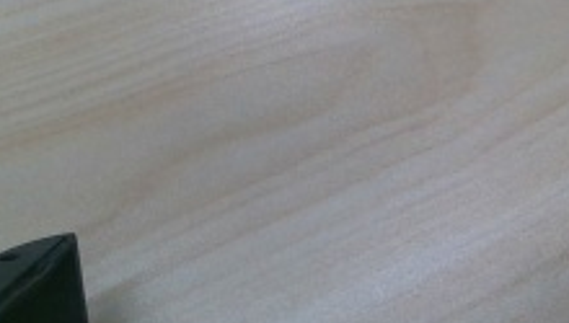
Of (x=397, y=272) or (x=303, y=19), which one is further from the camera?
(x=303, y=19)

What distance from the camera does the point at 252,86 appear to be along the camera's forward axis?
16.1cm

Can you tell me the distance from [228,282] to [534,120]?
9.4cm

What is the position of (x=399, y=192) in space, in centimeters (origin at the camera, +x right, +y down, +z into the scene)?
(2.9, 0.8, 14.3)

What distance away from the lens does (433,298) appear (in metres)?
0.128

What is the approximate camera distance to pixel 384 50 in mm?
167

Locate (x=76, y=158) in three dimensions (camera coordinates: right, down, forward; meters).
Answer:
(-0.055, 0.000, 0.149)

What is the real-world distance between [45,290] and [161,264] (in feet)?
0.175

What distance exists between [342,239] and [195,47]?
7.3 cm

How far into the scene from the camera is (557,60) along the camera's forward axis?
0.164m

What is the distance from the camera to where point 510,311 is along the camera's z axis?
0.126 meters

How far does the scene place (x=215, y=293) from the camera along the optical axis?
12.9 cm

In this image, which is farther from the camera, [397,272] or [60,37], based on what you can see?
[60,37]

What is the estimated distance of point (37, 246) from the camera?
0.088 m

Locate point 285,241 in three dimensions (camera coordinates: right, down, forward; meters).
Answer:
(0.000, 0.020, 0.136)

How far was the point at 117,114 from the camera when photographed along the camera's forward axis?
15.7 centimetres

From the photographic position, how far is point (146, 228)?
13.9 cm

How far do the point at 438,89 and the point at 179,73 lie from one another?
73 mm

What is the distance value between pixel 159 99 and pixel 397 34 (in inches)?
2.83
